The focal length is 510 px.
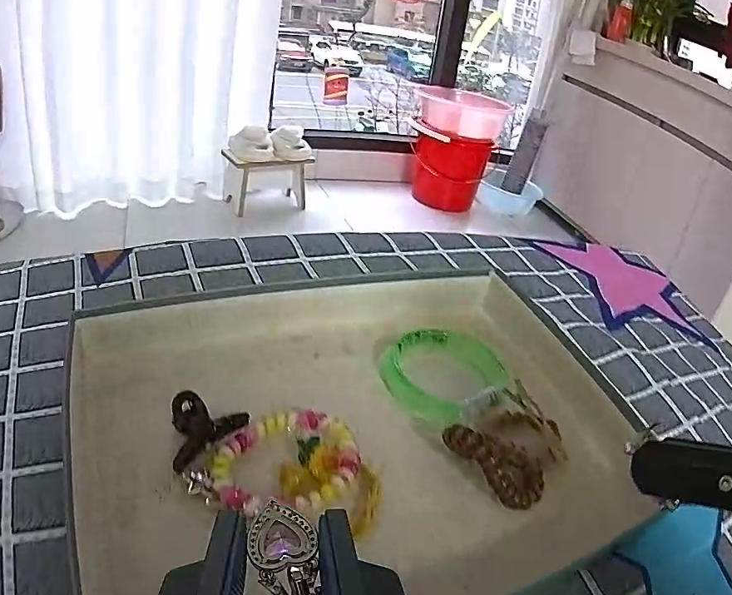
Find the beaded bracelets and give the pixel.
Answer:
[304, 460]

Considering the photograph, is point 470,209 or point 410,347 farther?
point 470,209

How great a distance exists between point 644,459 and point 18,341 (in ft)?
1.108

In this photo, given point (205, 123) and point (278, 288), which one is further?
point (205, 123)

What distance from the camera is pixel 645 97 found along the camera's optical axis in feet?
5.236

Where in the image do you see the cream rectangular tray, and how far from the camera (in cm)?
(129, 492), 19.8 cm

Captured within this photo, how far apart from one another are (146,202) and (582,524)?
5.835 ft

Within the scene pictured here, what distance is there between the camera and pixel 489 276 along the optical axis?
0.371m

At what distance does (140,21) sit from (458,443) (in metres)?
1.657

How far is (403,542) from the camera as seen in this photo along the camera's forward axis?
0.207 metres

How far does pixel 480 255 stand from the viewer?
1.517 ft

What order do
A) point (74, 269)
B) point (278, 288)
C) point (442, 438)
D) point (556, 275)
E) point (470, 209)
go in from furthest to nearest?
point (470, 209)
point (556, 275)
point (74, 269)
point (278, 288)
point (442, 438)

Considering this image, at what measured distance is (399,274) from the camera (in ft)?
1.115

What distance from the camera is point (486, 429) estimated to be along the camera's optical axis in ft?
0.848

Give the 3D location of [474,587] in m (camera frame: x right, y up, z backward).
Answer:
(0.051, -0.122, -0.193)

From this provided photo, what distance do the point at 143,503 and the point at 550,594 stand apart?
19.3 cm

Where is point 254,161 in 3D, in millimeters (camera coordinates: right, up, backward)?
(-347, 449, -1605)

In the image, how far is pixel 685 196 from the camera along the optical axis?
4.893ft

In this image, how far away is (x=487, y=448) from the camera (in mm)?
240
